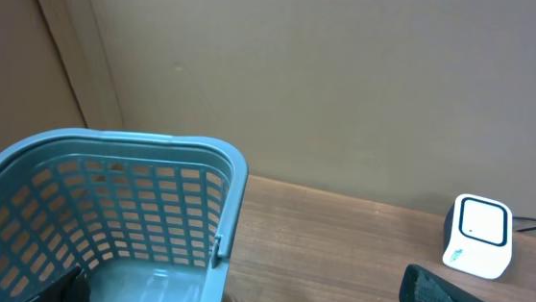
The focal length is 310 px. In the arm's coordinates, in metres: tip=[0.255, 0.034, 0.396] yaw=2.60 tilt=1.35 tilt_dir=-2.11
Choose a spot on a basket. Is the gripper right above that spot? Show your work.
Basket: at (103, 208)
Where the gripper would land: below the image
Offset right in the image ≈ -0.220 m
Offset up in the image ≈ 0.278 m
Image right, in the arm's axes = (cos(yaw), sin(yaw)) = (cos(2.60), sin(2.60)) = (-0.857, 0.516)
Image up, in the arm's axes = (-sin(yaw), cos(yaw)) = (-0.516, -0.857)
Move = offset right × image right + offset up × image up = -0.220 × (-0.857, 0.516) + 0.278 × (-0.516, -0.857) = (0.045, -0.352) m
Goal = tip + move = (0.255, 0.034) + (0.045, -0.352) = (0.300, -0.318) m
Distance to move = √(0.045² + (-0.352)²) = 0.355 m
Lined up (within 0.02 m)? 0.355 ≥ 0.02, so no
